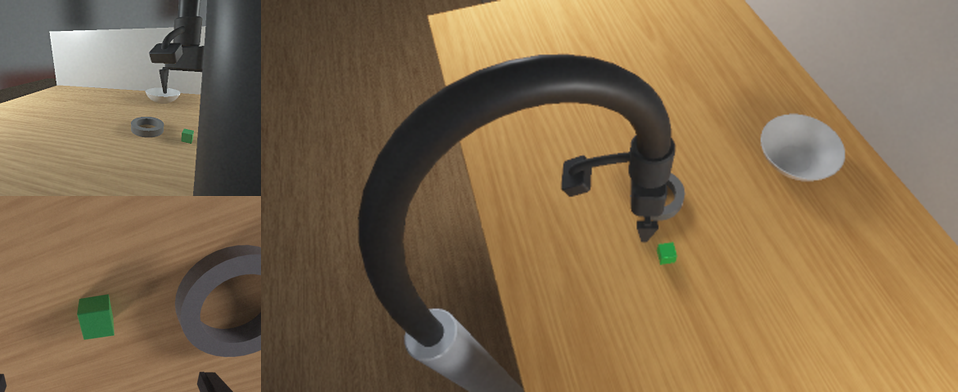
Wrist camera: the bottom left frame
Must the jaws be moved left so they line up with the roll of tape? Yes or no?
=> No.
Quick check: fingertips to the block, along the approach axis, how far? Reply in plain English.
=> The remaining forward travel before the fingers are even with the block is 0.12 meters.
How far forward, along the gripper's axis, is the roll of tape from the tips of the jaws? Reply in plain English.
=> The roll of tape lies ahead of the gripper tips, along the gripper axis, by 0.13 meters.
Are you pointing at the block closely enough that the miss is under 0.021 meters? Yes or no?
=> No.
